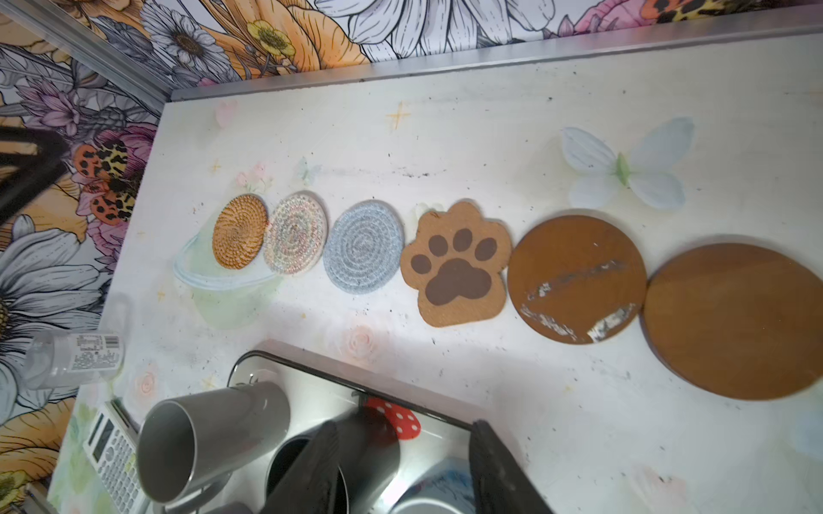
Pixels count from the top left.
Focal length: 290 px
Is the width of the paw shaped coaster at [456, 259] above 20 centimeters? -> No.
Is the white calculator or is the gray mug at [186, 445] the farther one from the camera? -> The white calculator.
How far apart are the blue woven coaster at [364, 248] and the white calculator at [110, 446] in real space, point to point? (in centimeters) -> 49.5 centimeters.
